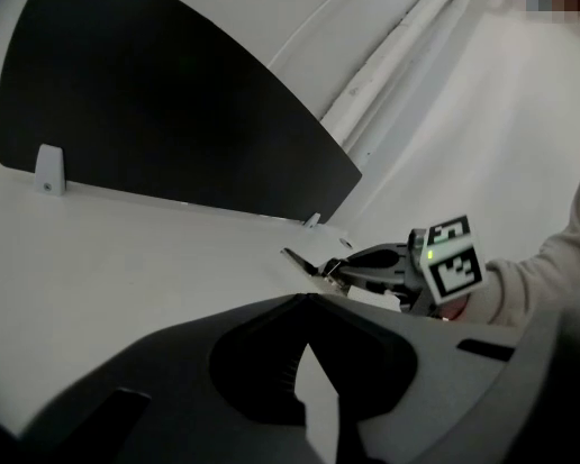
Does the camera see the spot at (x=265, y=262) from a shorter distance than the spot at (x=434, y=167)? Yes
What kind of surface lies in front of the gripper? It is a plain, smooth white surface.
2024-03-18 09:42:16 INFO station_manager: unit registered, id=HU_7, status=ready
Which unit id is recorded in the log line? The recorded unit id is HU_7.
Tell me the distance from the camera to the spot at (x=248, y=79). The camera is 7 in from the spot at (x=248, y=79).
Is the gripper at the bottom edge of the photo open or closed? It appears closed.
Judge whether the spot @ (x=301, y=264) lies more than 7 in away from the camera. Yes
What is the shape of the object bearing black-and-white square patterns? A cube
